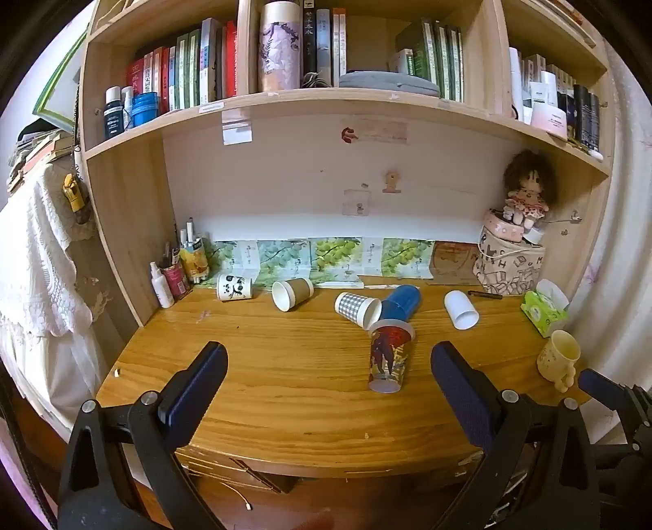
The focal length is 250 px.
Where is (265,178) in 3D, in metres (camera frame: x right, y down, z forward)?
(-0.158, -0.245, 0.608)

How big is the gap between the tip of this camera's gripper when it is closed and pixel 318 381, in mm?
328

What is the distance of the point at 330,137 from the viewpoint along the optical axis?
0.55 meters

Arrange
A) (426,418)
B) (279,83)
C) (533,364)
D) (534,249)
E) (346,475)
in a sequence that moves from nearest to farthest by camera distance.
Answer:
(279,83) → (346,475) → (426,418) → (533,364) → (534,249)

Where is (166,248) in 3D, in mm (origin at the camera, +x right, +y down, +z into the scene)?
(-450, -67, 602)

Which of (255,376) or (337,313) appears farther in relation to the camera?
(337,313)

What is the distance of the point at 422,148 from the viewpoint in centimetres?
54.6

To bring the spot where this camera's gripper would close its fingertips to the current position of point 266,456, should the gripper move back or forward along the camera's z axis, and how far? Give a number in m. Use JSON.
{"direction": "forward", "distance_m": 0.162}

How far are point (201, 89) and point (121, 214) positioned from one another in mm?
333

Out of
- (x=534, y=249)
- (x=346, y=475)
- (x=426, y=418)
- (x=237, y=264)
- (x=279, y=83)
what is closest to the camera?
(x=279, y=83)

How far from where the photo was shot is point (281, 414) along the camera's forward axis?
1.180ft

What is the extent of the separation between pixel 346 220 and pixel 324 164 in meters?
0.16

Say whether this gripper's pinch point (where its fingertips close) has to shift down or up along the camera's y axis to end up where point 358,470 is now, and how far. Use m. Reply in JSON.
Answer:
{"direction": "down", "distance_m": 0.261}

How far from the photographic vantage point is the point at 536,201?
1.568 ft

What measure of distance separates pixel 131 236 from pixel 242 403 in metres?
0.47

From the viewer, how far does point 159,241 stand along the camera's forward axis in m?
0.58

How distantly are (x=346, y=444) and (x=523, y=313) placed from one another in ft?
1.89

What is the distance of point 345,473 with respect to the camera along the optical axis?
298mm

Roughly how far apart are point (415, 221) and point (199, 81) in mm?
628

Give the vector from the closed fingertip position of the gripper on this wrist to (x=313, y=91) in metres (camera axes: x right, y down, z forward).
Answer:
(-0.016, -0.266, 0.129)

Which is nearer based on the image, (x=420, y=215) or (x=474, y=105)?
(x=474, y=105)

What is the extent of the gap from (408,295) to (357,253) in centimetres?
22.0

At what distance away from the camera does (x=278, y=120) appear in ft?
1.72

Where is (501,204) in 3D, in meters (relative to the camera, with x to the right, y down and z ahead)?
(0.527, -0.205, 0.599)

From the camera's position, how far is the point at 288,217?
0.66 m

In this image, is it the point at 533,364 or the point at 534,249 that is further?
the point at 534,249

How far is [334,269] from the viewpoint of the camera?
29.05 inches
